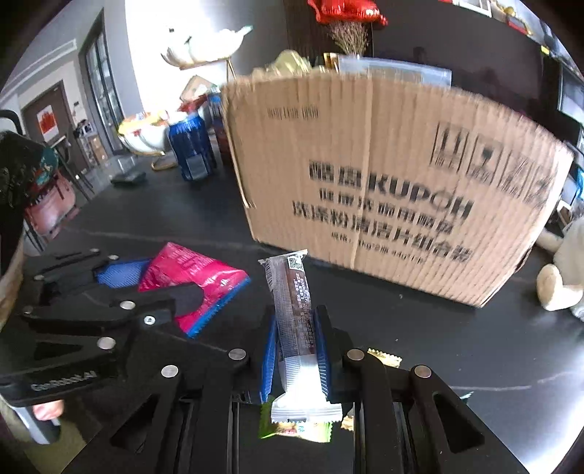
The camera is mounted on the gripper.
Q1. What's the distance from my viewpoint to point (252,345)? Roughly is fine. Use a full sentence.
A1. Along the camera's viewing axis, point (252,345) is 8 centimetres out.

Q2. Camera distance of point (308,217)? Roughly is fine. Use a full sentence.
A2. The camera sees point (308,217) at a depth of 17 centimetres.

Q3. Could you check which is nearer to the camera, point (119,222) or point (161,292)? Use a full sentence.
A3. Between point (161,292) and point (119,222), the nearer to the camera turns out to be point (161,292).

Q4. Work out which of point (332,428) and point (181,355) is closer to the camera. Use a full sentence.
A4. Looking at point (332,428) and point (181,355), what sits nearer the lens is point (332,428).

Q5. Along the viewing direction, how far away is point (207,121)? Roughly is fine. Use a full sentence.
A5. The depth of point (207,121) is 31 centimetres.

